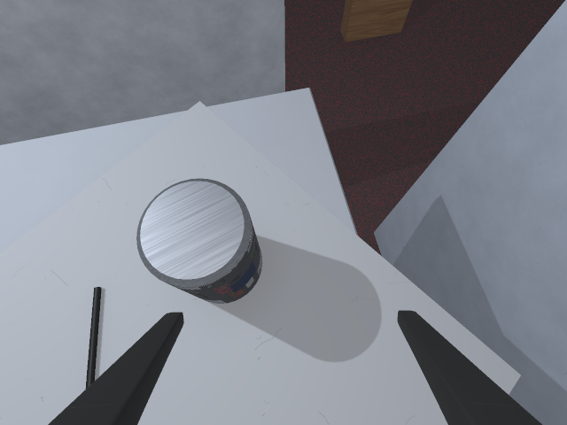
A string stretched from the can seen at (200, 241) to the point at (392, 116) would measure 53 inches.
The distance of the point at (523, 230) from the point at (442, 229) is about 9 inches.
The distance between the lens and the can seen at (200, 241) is 8 inches.
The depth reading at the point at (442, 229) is 28 inches.
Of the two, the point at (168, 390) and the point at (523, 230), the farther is the point at (523, 230).
